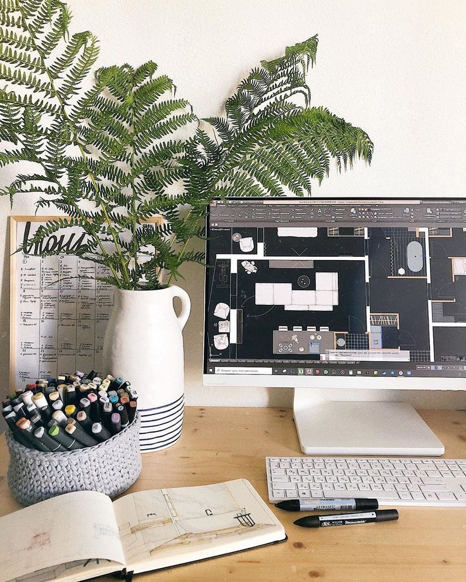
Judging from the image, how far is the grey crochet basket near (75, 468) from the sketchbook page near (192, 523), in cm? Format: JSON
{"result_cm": 18.2}
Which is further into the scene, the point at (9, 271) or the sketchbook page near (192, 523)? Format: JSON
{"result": "point at (9, 271)"}
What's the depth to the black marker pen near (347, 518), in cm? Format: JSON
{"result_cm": 93.4}
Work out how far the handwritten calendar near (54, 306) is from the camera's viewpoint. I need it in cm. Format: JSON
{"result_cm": 131.5}
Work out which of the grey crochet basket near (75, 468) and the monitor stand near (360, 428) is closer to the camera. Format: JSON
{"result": "grey crochet basket"}
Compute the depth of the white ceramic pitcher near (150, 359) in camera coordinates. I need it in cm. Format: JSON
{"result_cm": 111.9}
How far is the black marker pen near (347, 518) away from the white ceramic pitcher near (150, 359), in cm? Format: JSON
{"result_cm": 39.8}
